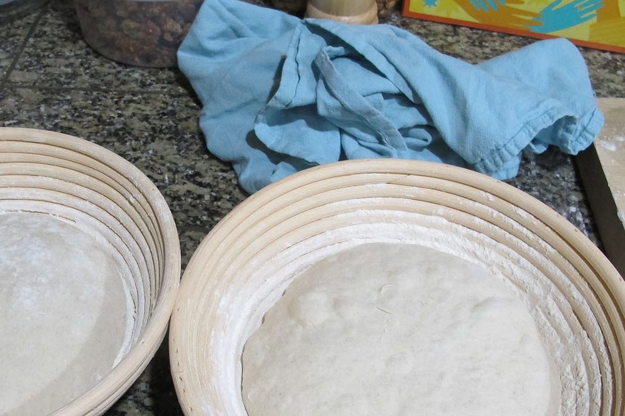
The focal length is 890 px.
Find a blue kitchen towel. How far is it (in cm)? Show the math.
Location: (375, 96)
Endpoints: (185, 74), (598, 114)
Apparent span = √((598 − 185)² + (114 − 74)²) = 415 px
Real span ≈ 27.5 cm
Depth = focal length × real span / apparent span = 890 × 27.5 / 415 = 59.0 cm
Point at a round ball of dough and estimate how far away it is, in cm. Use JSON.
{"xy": [404, 385], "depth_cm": 44.8}
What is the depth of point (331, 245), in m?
0.528
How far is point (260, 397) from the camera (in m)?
0.457
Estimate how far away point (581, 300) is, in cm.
46.0
